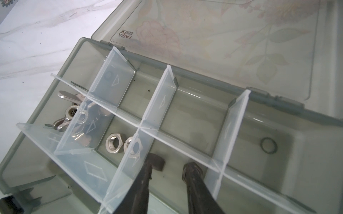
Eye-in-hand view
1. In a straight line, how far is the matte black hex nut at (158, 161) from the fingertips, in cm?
5.1 cm
